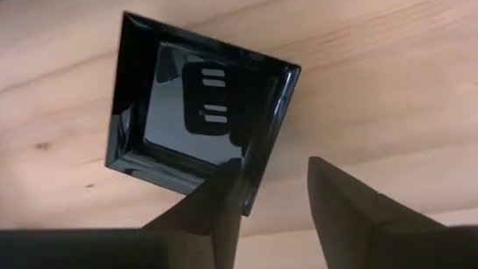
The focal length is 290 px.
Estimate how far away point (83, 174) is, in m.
0.143
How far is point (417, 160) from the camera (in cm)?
11.3
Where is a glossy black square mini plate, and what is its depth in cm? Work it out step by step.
Pixel: (202, 93)
Edges: (115, 88), (274, 141)
Apparent span = sqrt((274 - 115)^2 + (141 - 88)^2) = 168 px
Physical span: about 6.4 cm
Depth = focal length * physical span / apparent span = 290 * 6.4 / 168 = 11.0 cm
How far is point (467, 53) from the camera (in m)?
0.099
